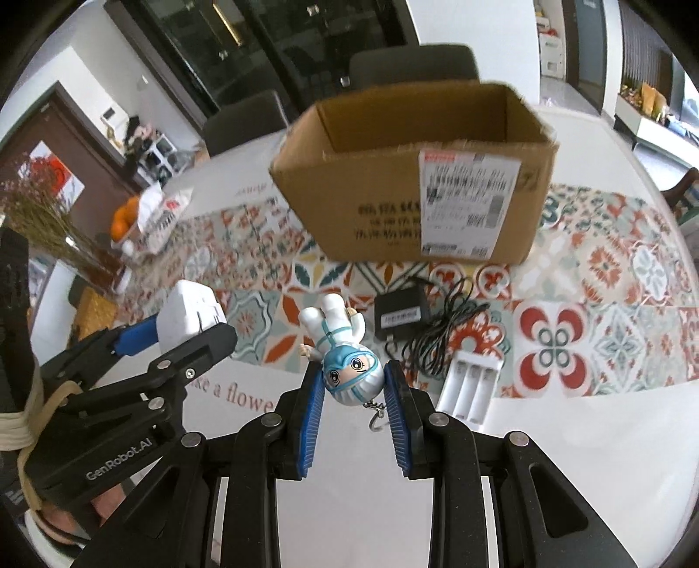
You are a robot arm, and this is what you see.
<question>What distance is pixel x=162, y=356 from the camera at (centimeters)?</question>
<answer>10.0 cm</answer>
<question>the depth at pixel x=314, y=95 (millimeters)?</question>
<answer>1273 mm</answer>
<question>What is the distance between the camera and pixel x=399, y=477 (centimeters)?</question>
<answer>20.7 cm</answer>
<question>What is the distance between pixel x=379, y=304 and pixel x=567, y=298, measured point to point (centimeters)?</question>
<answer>20.8 cm</answer>
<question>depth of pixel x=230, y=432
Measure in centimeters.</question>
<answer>28.0 cm</answer>
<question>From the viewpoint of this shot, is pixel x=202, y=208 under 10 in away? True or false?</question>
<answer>False</answer>
